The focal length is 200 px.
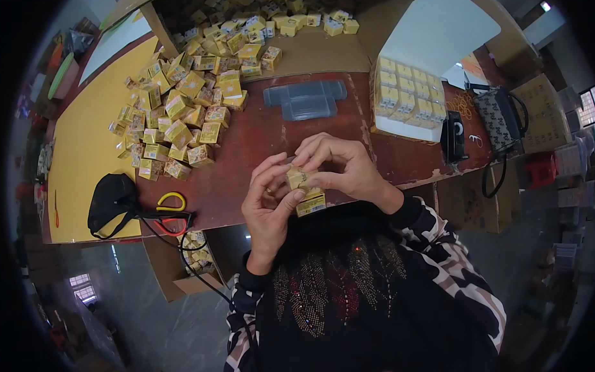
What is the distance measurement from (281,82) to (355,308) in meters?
0.502

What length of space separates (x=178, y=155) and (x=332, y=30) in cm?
54.4

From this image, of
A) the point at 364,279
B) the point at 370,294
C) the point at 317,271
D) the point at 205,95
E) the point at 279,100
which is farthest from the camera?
the point at 279,100

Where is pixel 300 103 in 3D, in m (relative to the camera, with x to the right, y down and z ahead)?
(0.006, -0.190, 0.427)

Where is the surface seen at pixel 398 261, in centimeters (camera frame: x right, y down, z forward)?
(14.0, 10.7, 23.7)

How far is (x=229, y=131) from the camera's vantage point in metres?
0.444

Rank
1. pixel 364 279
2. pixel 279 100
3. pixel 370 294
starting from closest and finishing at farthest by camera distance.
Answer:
pixel 370 294, pixel 364 279, pixel 279 100

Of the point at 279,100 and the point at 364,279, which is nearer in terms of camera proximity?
the point at 364,279

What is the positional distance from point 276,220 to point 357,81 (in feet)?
1.416

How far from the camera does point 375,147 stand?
45.0 centimetres

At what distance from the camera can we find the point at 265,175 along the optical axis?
0.827 ft

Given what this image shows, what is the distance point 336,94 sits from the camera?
0.437m

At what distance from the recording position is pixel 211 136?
40.4cm

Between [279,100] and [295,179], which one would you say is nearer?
[295,179]

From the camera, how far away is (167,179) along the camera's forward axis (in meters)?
0.425

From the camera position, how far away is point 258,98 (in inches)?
17.86

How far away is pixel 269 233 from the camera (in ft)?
0.873

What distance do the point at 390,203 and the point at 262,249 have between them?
20.6cm

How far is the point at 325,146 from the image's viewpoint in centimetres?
24.1

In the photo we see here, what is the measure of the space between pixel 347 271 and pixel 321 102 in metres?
0.362

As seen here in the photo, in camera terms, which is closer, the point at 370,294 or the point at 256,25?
the point at 370,294

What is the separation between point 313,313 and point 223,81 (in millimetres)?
450

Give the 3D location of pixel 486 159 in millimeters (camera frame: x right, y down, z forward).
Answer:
(666, -93, 454)
